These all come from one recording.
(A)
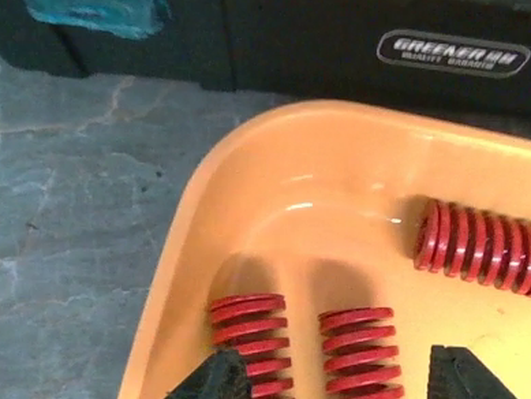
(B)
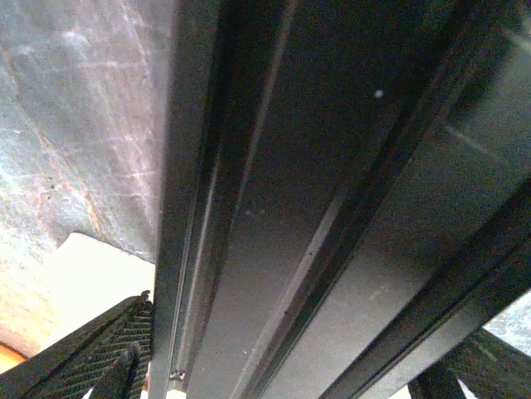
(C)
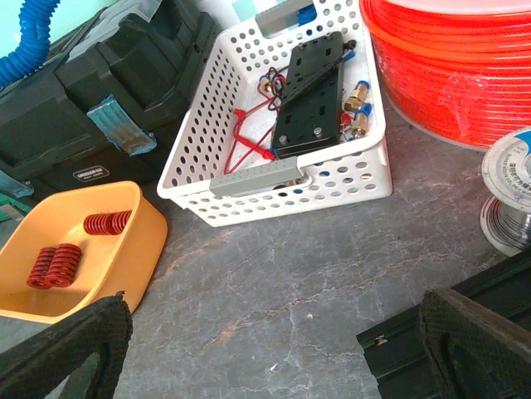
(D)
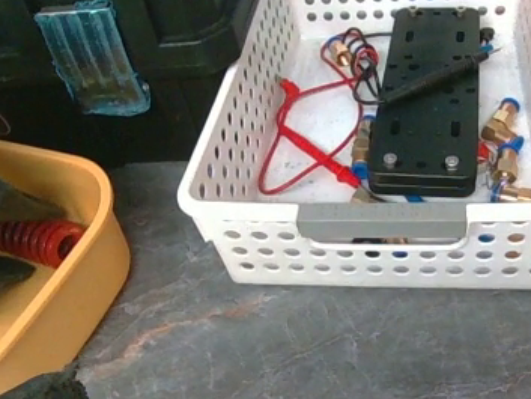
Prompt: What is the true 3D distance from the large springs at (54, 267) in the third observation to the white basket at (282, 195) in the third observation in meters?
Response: 0.321 metres.

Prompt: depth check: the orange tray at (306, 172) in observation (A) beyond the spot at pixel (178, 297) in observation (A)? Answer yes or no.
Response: Yes.

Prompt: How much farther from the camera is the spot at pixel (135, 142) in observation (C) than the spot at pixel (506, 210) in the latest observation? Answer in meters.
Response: 0.122 metres.

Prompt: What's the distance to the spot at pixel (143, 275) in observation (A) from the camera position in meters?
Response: 0.235 metres.

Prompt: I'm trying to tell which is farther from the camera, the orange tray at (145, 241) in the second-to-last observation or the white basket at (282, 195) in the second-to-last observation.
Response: The orange tray.

